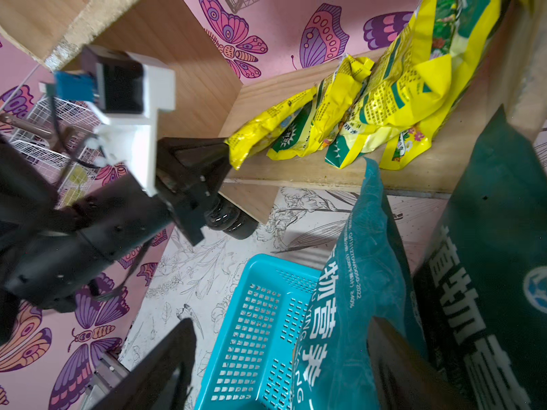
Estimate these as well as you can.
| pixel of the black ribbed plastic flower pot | black ribbed plastic flower pot not visible |
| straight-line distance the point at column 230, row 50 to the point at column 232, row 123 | 30.2 cm |
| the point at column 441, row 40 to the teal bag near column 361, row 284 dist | 15.2 cm |
